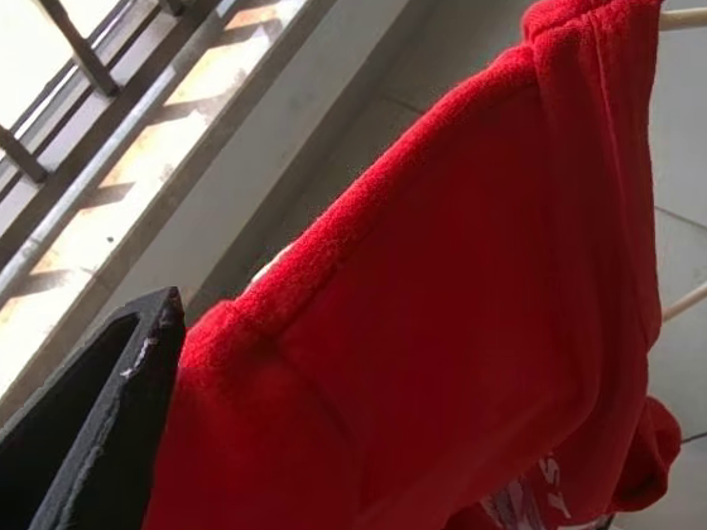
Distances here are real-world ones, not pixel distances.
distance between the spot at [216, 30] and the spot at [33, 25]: 22.2 centimeters
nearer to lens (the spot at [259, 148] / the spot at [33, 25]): The spot at [33, 25]
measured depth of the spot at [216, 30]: 103.3 centimeters
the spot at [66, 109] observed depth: 94.9 centimeters
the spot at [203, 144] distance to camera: 98.0 centimeters
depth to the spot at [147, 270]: 98.7 centimeters
